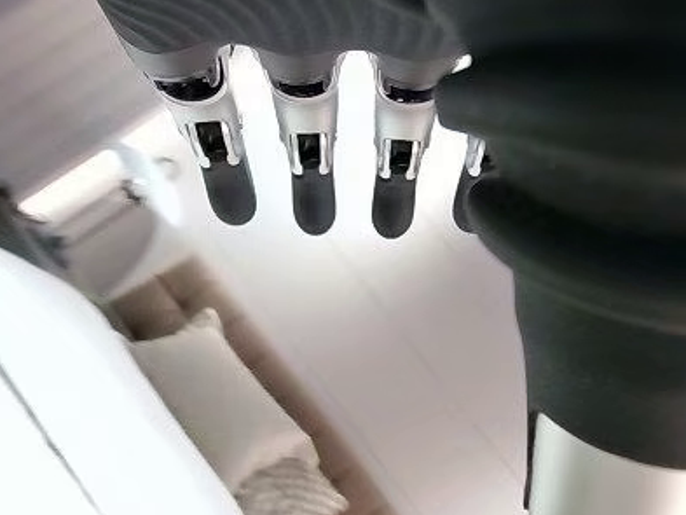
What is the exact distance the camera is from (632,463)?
63 mm

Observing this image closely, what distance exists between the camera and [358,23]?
0.078 m

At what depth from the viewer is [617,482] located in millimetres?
65

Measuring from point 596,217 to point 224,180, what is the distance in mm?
131

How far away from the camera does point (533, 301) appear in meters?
0.064

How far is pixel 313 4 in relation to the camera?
7.7 cm

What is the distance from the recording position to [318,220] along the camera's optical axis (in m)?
0.229

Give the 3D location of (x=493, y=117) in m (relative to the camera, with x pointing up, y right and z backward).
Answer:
(0.014, 0.015, -0.058)

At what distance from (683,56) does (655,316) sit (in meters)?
0.023

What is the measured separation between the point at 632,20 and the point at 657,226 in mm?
18

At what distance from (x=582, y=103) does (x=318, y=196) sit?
0.172 meters

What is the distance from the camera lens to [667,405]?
59mm

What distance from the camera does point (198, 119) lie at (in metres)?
0.144

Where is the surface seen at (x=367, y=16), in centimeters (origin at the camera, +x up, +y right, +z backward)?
(3.1, 0.3, -7.7)

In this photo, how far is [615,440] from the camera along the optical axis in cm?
6.4

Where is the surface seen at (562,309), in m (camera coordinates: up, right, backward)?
(-0.006, 0.025, -0.060)
